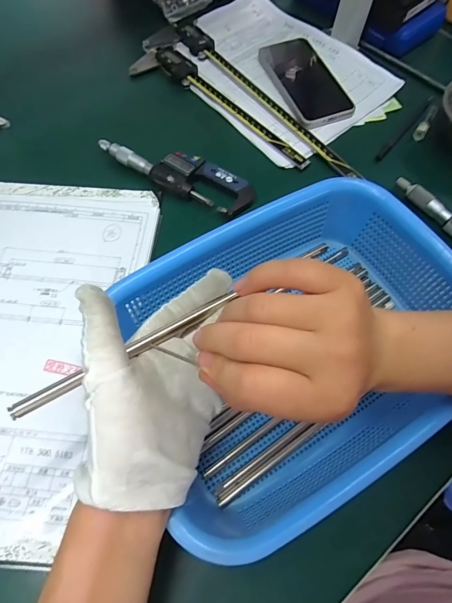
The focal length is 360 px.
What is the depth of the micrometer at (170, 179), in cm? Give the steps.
Opposite edges: (99, 139), (251, 205)
Physical size parallel to the image plane ≈ 18.9 cm
Apparent size = √((251 − 99)² + (205 − 139)²) = 166 px
Depth = focal length × physical size / apparent size = 360 × 18.9 / 166 = 41.0 cm
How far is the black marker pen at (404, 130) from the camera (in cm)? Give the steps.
Opposite edges: (433, 99), (375, 162)
Physical size parallel to the image plane ≈ 10.7 cm
Apparent size = √((433 − 375)² + (162 − 99)²) = 86 px
Depth = focal length × physical size / apparent size = 360 × 10.7 / 86 = 44.8 cm
